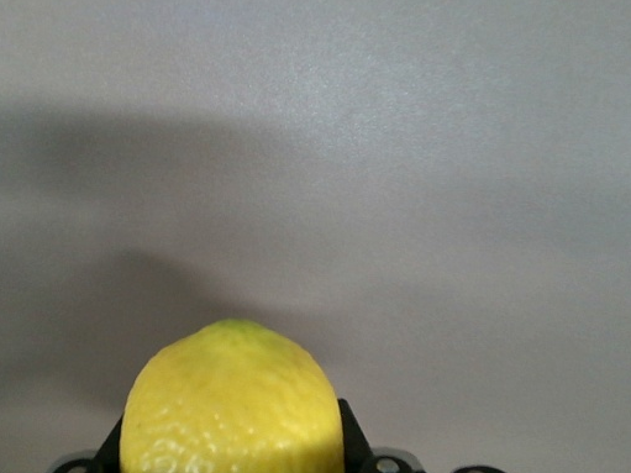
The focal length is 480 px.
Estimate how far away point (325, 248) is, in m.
0.212
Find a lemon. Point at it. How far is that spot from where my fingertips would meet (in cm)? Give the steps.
Where the fingertips would meet: pixel (240, 418), depth ≈ 16.4 cm
Lemon: pixel (232, 448), depth ≈ 10.7 cm
Forward = object depth - fingertip depth = 10.7 - 16.4 = -5.7 cm
Right of the fingertips ≈ 0.2 cm
Down from the fingertips ≈ -1.4 cm
Straight-line distance = √(forward² + right² + down²) = √((-5.7)² + 0.2² + (-1.4)²) = 5.9 cm
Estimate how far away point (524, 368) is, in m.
0.233
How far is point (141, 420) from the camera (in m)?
0.114
